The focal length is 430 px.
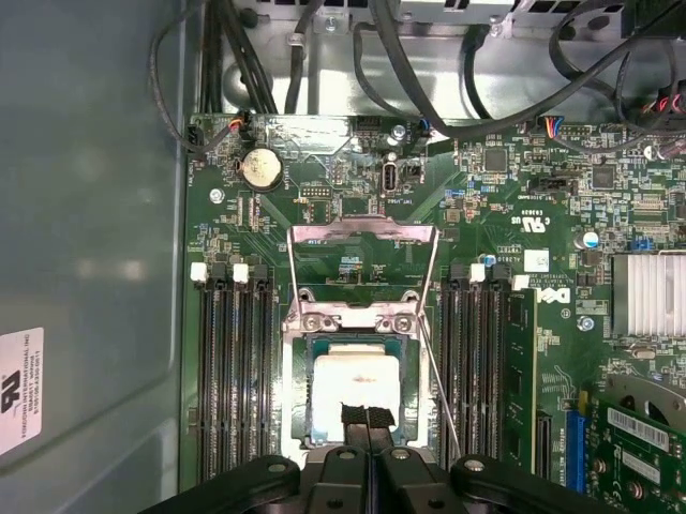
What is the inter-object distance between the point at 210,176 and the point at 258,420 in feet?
0.42

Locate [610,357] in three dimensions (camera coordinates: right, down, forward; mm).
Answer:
(143, 50, 223)

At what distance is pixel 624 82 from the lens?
0.24 m

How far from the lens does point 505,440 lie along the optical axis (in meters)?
0.22

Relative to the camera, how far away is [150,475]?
0.643 ft

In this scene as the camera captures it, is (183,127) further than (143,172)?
Yes

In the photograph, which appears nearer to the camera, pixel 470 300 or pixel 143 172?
pixel 143 172

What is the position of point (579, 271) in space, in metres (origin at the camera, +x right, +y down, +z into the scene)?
(0.126, 0.004, 0.224)

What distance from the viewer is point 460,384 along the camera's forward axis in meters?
0.22

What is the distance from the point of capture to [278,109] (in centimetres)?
23.9

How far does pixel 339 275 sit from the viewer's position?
0.731ft

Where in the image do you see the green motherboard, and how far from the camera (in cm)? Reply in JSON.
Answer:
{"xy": [493, 205], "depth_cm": 22.4}

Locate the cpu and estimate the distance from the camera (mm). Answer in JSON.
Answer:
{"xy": [359, 387], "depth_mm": 212}

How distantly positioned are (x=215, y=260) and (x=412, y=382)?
0.395ft

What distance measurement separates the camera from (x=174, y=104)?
0.686 feet

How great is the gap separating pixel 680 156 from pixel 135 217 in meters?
0.27

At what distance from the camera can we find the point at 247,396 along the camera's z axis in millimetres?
219

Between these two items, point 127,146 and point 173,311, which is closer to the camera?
point 127,146

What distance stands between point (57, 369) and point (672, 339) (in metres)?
0.28
